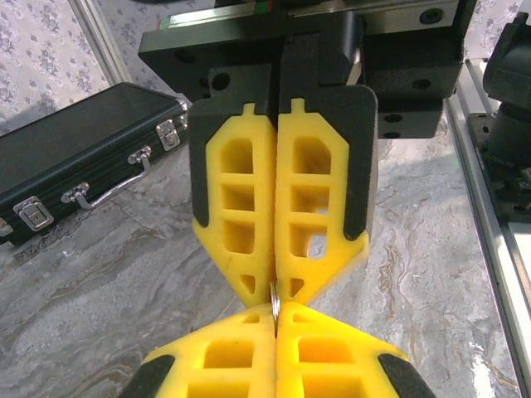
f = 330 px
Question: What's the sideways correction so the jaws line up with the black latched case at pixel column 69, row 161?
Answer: The horizontal offset in the image from the tool tip to the black latched case at pixel column 69, row 161 is 25.2 centimeters to the left.

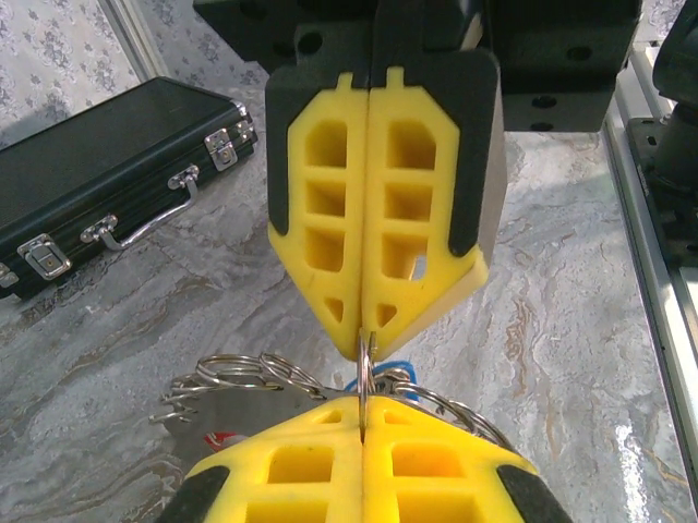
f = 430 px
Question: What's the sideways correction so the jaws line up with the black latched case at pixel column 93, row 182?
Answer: The horizontal offset in the image from the tool tip to the black latched case at pixel column 93, row 182 is 24.6 centimeters to the left.

